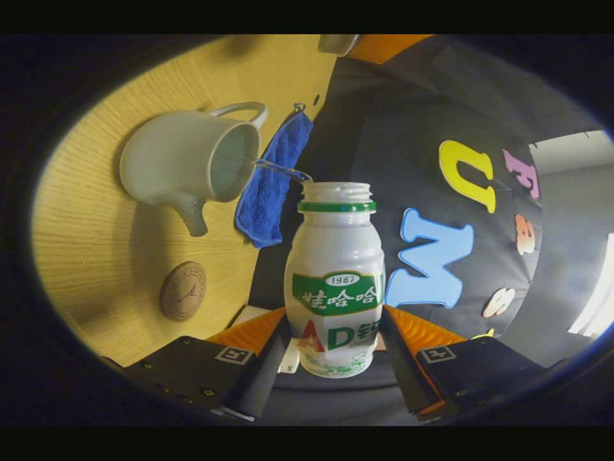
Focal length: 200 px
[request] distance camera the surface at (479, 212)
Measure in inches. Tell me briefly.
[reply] The z-distance from the camera to the surface at (479, 212) is 17.6 inches.
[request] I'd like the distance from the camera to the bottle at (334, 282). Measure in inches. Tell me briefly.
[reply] From the lens, the bottle at (334, 282) is about 3.6 inches away.
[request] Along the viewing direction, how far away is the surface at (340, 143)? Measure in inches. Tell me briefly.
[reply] Relative to the camera, the surface at (340, 143) sits at a depth of 20.2 inches.
